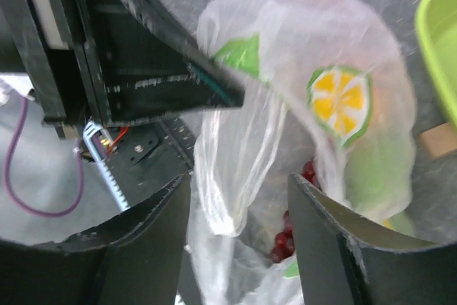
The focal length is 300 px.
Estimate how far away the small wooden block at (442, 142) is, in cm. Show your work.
Actual size ≈ 3.1 cm
Edges: (435, 128), (448, 153)
Size in the image = √((448 - 435)² + (153 - 128)²) = 28 px
Distance = focal length × actual size / size in the image = 300 × 3.1 / 28 = 33.2 cm
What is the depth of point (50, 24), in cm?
12.0
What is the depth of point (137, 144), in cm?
49.0
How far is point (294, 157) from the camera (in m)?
0.410
